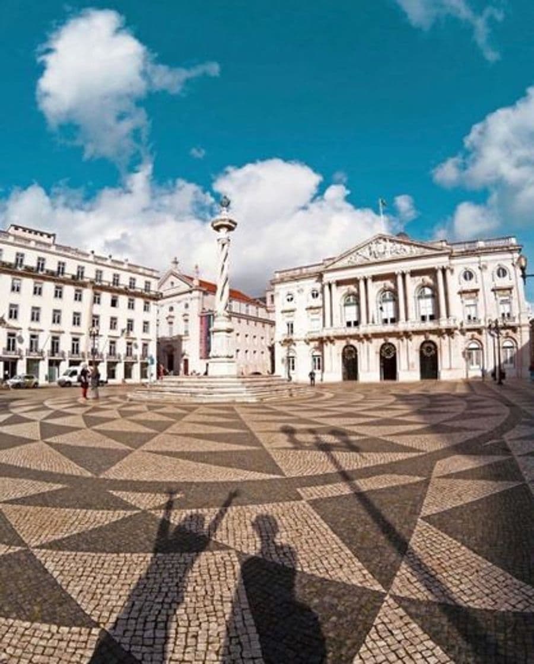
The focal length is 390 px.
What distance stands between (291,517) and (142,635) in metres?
2.34

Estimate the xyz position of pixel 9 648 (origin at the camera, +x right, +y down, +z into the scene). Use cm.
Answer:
(-175, 215, 262)

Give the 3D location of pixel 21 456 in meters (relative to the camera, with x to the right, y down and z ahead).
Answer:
(-5.11, 2.59, 8.04)

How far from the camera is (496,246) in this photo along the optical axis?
43.3m

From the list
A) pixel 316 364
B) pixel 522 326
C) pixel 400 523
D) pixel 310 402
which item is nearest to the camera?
pixel 400 523

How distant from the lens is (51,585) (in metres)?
3.34

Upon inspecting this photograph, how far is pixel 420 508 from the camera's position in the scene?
4.96 meters

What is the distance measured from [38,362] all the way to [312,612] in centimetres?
4700

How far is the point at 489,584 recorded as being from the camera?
3.27m

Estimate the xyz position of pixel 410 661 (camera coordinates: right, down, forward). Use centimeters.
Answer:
(91, 209, 244)

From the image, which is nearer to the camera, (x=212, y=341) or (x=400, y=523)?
(x=400, y=523)

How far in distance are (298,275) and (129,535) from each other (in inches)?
2080

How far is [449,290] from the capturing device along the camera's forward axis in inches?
1743

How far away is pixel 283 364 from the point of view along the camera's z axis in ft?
183

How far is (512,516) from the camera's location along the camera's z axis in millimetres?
4664

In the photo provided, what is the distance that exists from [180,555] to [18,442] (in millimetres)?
7739

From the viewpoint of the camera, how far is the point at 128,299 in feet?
170

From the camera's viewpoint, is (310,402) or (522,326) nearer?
(310,402)

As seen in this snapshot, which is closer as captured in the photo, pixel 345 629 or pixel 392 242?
pixel 345 629

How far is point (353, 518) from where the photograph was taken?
4676 millimetres

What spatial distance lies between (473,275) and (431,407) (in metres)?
34.5

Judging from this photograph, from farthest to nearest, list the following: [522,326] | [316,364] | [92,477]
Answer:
[316,364], [522,326], [92,477]

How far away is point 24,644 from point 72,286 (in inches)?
1930
